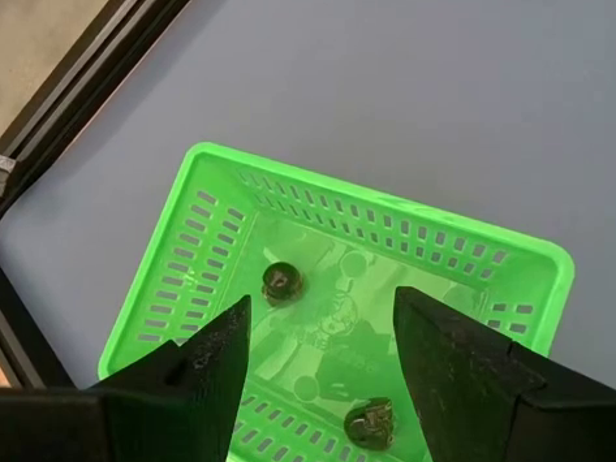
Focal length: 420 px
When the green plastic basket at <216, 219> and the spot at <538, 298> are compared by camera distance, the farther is the green plastic basket at <216, 219>.
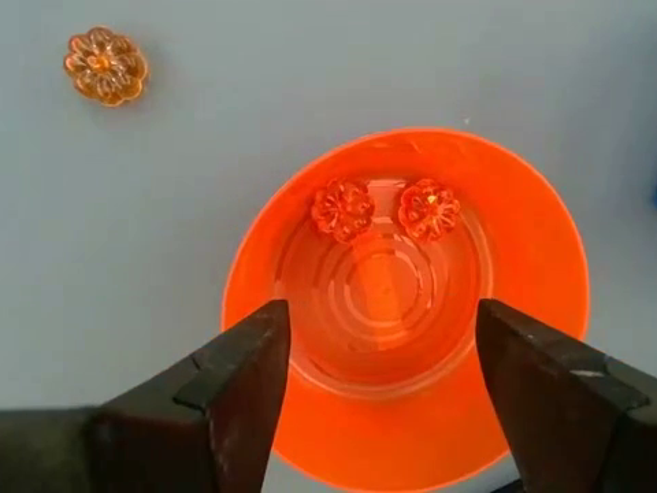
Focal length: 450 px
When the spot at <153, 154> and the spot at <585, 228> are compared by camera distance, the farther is the spot at <585, 228>.
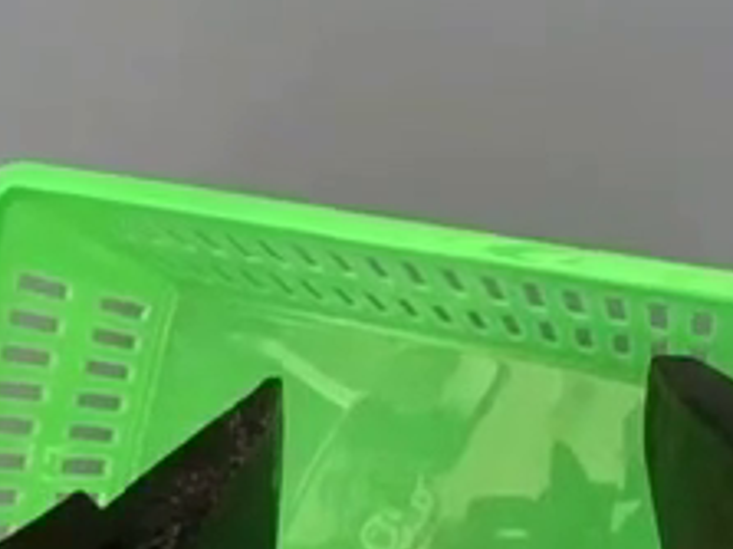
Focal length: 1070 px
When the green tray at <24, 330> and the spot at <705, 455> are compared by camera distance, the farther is the green tray at <24, 330>.
